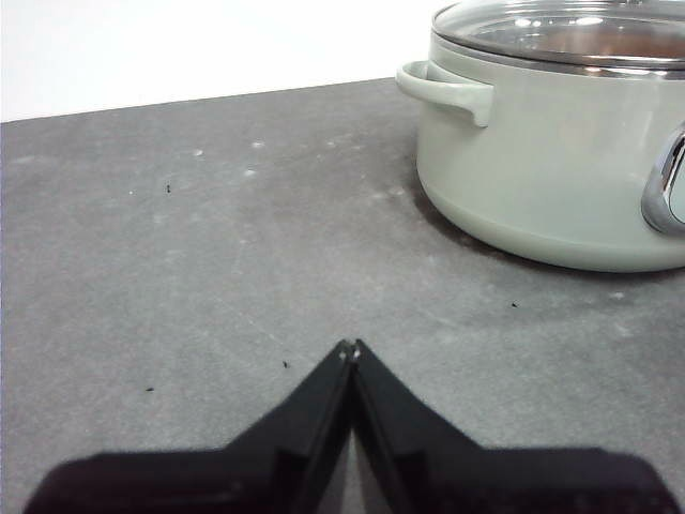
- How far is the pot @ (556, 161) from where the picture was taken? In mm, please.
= 281
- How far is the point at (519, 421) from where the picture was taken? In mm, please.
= 238
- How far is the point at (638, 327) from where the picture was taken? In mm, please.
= 286
